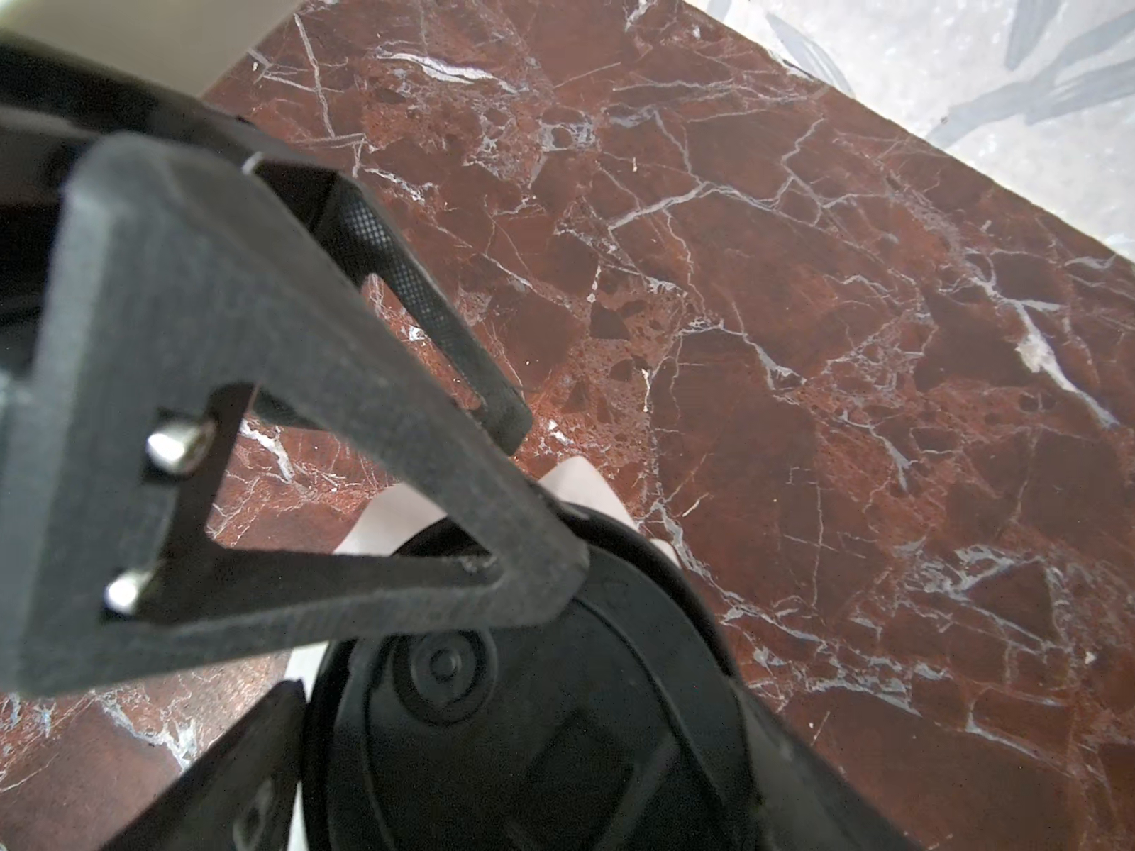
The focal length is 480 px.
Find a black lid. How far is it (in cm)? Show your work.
Location: (560, 734)
Endpoints: (318, 680), (729, 680)
Apparent size = 729 − 318 = 411 px
Physical size ≈ 7.7 cm
Distance from the camera = focal length × physical size / apparent size = 480 × 7.7 / 411 = 9.0 cm
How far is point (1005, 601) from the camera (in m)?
0.26
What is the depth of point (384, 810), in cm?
8.5
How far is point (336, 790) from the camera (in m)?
0.09
